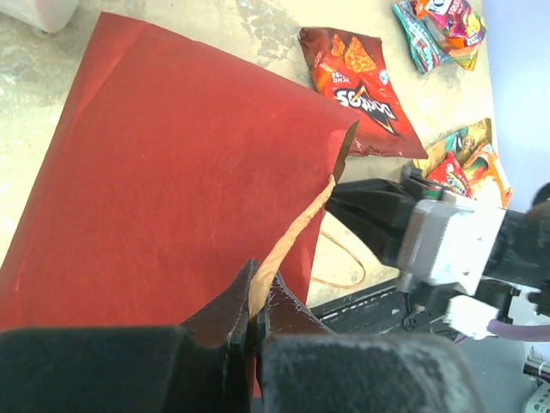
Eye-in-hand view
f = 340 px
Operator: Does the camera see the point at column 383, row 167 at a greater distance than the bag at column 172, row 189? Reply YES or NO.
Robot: YES
